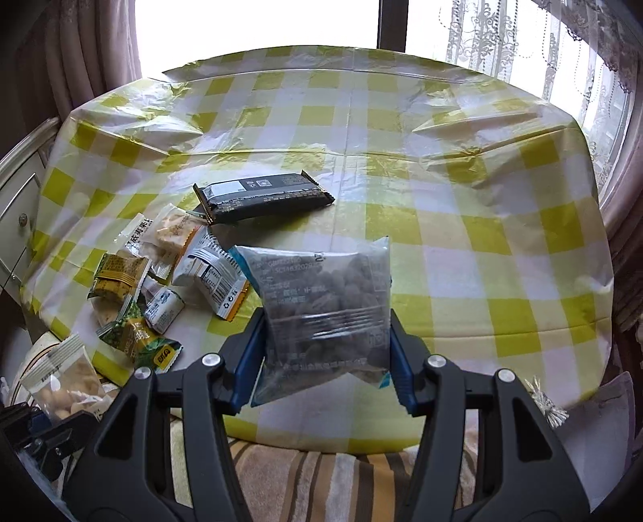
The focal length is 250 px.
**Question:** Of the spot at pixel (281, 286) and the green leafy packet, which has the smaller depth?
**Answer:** The spot at pixel (281, 286)

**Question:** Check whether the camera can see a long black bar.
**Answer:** Yes

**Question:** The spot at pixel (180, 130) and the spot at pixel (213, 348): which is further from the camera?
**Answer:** The spot at pixel (180, 130)

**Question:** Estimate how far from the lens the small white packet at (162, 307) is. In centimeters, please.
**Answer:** Approx. 16.0 cm

